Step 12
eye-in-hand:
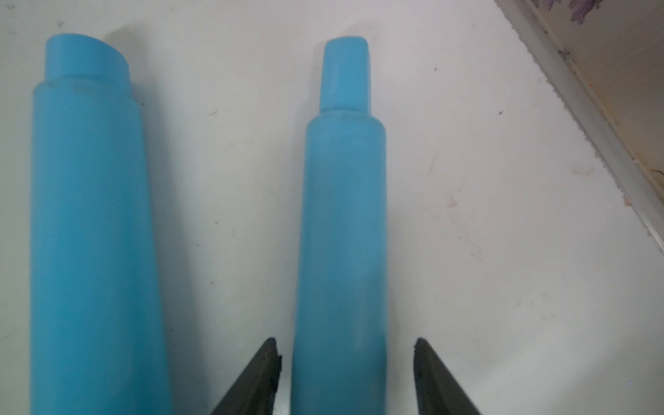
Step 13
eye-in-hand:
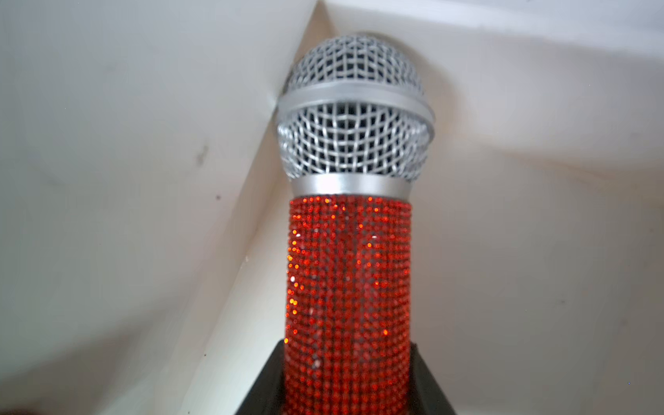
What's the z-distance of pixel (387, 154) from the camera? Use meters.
0.07
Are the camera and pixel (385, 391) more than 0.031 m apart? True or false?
True
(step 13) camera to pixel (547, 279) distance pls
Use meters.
0.12
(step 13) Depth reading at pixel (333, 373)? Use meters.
0.07
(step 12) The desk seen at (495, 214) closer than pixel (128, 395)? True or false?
False
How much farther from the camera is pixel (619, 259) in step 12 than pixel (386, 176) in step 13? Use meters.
0.04
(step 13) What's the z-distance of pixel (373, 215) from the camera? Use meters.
0.07
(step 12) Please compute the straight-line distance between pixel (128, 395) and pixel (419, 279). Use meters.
0.11
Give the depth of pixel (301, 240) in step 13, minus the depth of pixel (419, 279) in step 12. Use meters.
-0.04
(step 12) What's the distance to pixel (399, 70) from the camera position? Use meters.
0.13
